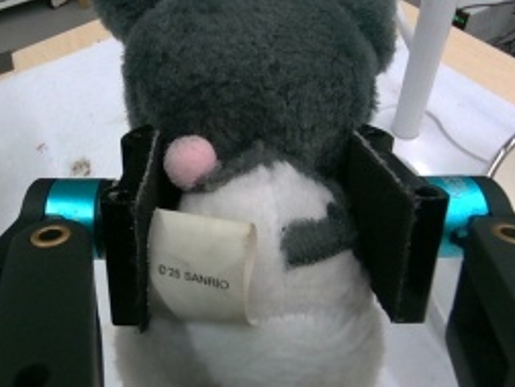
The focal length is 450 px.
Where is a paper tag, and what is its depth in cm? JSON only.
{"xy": [201, 246], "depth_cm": 7.2}
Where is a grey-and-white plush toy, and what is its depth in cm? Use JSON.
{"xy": [244, 72], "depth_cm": 7.9}
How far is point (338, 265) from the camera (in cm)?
8.0
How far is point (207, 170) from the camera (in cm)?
8.1
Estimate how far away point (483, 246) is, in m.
0.064
